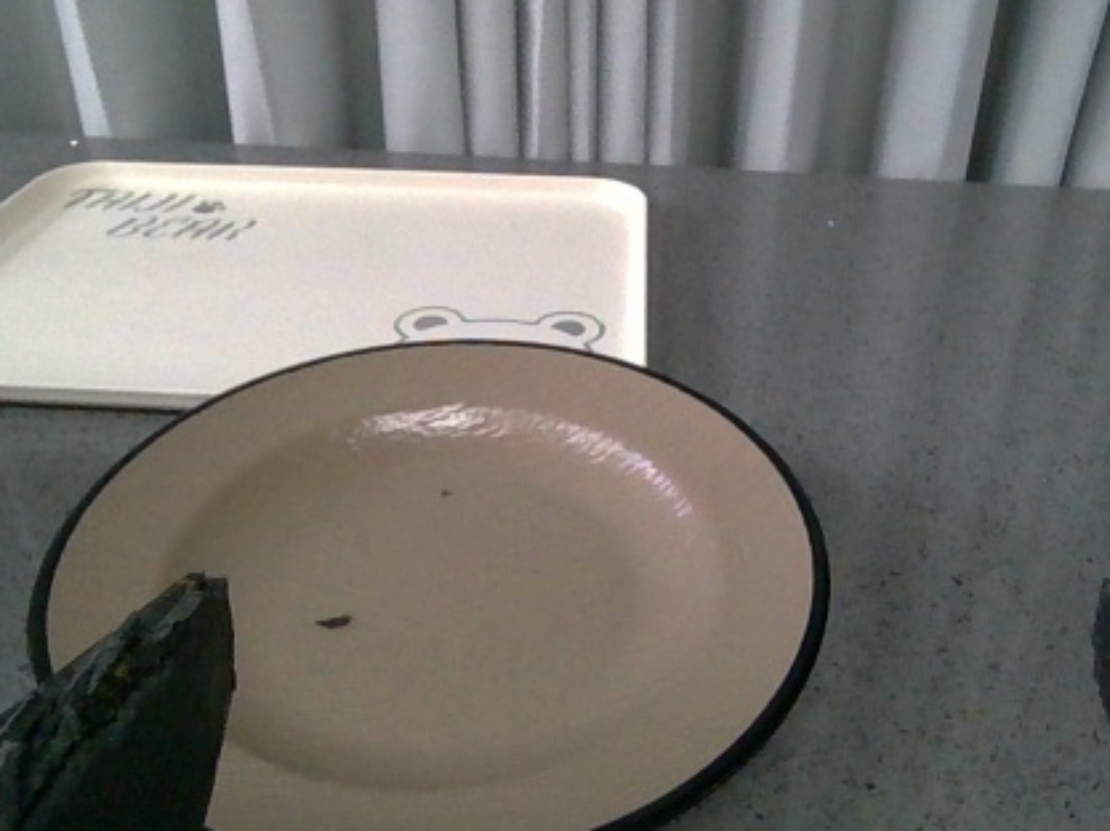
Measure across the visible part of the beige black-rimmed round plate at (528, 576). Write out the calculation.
Real size ≈ 21.0 cm
Opposite edges: (33, 650), (826, 578)
Apparent size = √((826 − 33)² + (650 − 578)²) = 796 px
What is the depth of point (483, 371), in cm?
39.4
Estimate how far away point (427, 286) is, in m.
0.56
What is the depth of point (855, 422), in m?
0.45
